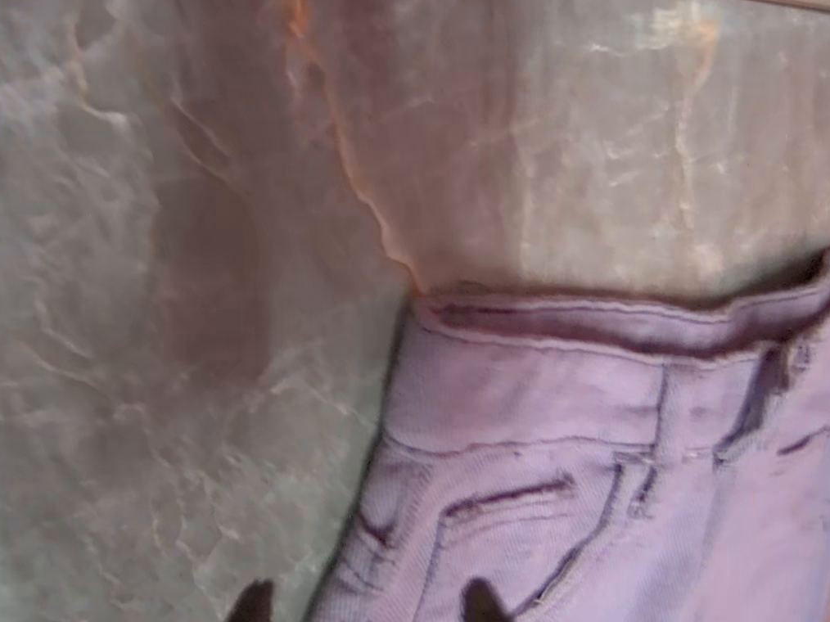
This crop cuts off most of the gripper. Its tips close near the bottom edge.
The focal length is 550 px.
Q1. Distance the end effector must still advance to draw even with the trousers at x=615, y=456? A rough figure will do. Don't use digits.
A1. Eighty millimetres

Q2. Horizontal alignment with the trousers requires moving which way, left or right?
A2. Right

